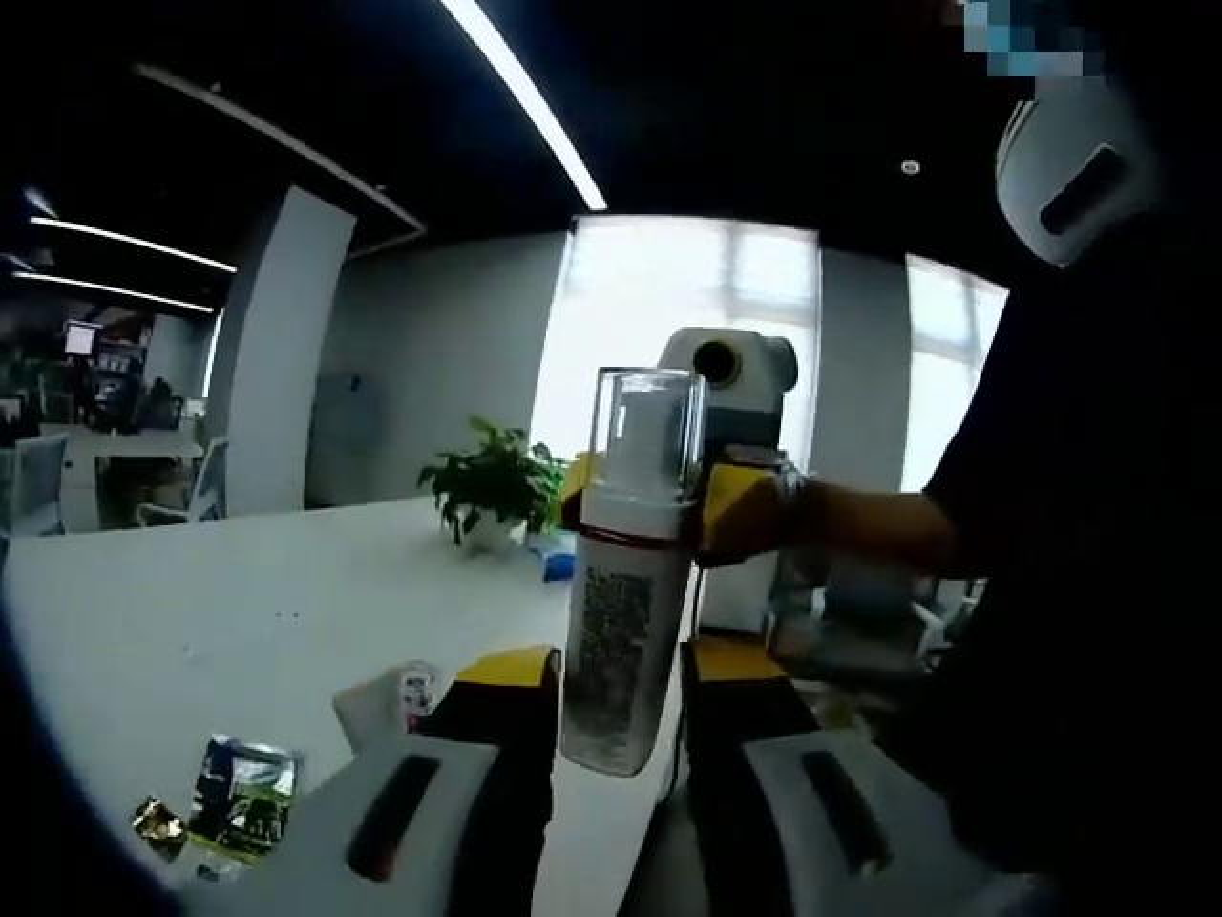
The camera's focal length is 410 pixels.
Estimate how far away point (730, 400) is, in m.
0.205
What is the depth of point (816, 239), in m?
2.205
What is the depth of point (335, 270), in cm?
229.6
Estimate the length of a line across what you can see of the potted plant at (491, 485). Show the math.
Physical size: about 31.0 cm
Edges: (458, 453), (539, 531)
Size in the image = sqrt((539 - 458)^2 + (531 - 453)^2) = 112 px
